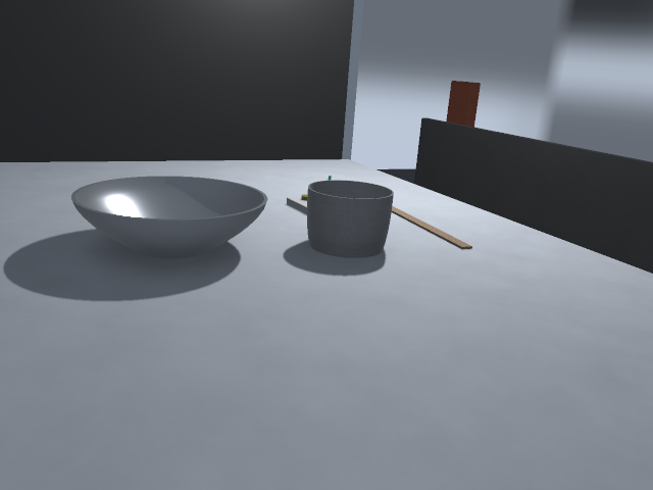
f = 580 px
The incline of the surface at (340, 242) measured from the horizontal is 83°.
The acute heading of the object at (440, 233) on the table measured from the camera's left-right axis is 67°.
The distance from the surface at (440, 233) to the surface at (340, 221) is 20.9 centimeters.
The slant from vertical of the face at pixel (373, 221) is 2°.
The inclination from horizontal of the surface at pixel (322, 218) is 87°.
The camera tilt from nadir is 72°.
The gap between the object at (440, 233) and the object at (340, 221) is 10.3 centimeters.
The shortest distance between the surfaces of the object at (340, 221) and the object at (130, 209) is 5.3 centimeters.
